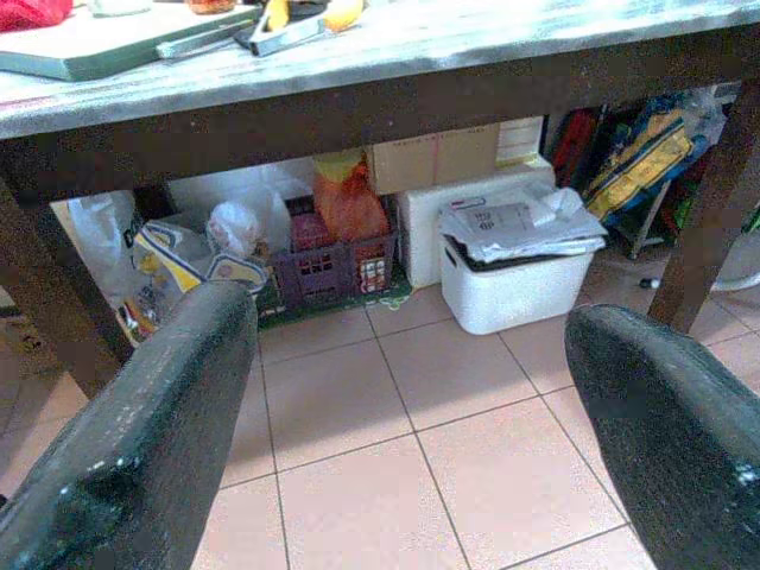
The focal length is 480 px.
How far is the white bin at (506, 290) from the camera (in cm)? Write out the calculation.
True size ~ 29.8 cm
Opposite edges: (442, 283), (575, 298)
Apparent size = sqrt((575 - 442)**2 + (298 - 283)**2) = 134 px
Distance = focal length * true size / apparent size = 480 * 29.8 / 134 = 106.7 cm
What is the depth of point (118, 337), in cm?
61.7
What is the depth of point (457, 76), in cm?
49.9
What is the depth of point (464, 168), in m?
1.070
